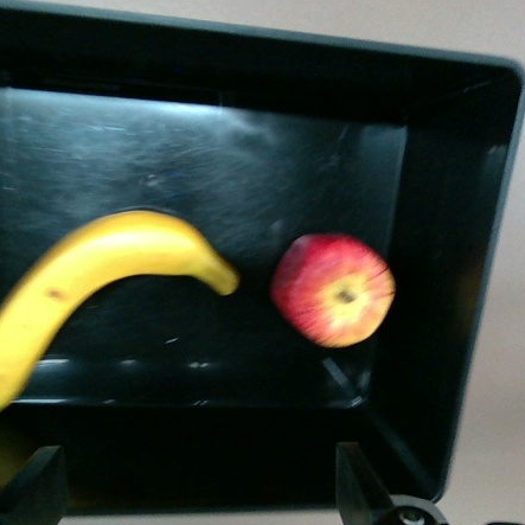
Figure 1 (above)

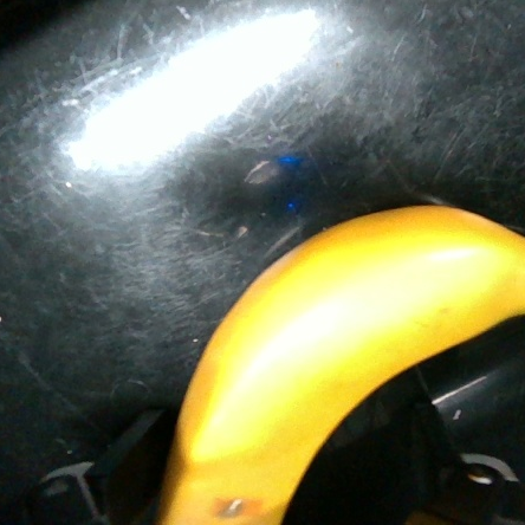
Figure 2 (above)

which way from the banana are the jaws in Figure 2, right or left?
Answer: left
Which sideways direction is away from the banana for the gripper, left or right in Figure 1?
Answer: right
